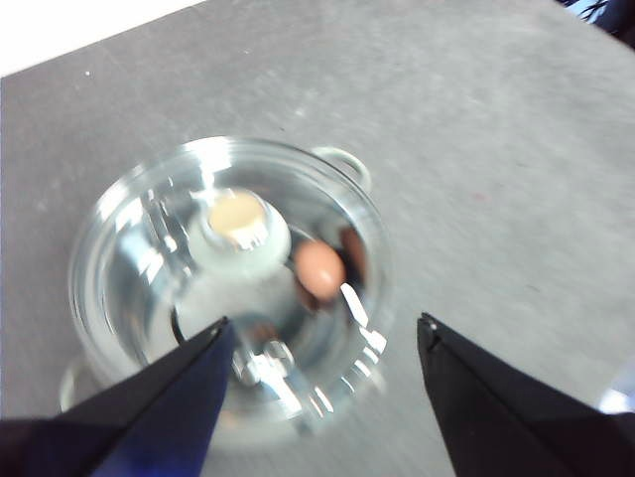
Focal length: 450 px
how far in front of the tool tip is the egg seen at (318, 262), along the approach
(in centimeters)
about 27.0 centimeters
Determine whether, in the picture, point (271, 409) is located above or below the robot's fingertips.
below
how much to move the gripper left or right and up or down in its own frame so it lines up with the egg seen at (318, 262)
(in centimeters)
0.5 centimeters left, then 9.6 centimeters down
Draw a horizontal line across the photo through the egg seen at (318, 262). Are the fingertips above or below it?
below
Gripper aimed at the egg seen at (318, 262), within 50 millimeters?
no
